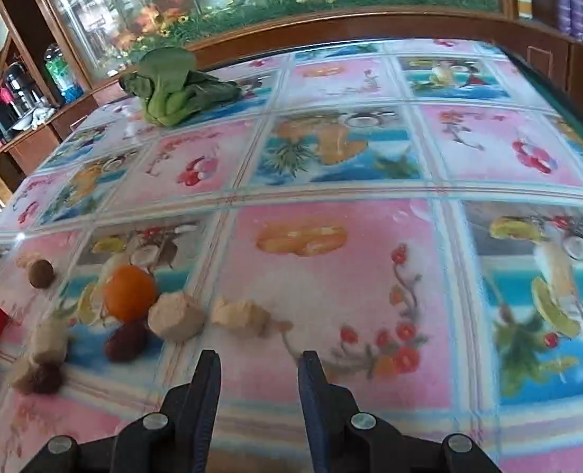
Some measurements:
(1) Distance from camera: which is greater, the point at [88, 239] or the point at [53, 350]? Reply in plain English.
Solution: The more distant is the point at [88, 239].
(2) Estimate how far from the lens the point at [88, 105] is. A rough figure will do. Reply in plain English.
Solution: The depth is 119 cm.
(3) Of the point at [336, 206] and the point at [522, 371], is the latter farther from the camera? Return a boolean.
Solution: False
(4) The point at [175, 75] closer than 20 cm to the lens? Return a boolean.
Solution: False
